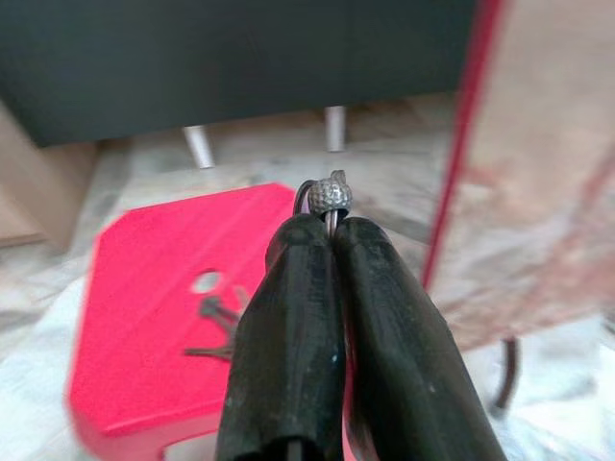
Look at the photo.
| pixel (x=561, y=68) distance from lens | 0.21 m. |
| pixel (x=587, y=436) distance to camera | 0.69 m. |
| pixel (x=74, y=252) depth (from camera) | 1.02 m. |
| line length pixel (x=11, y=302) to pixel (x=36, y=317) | 0.09 m. |
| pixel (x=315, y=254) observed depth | 0.07 m. |
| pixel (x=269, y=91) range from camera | 0.92 m. |
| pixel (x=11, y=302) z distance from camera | 0.94 m. |
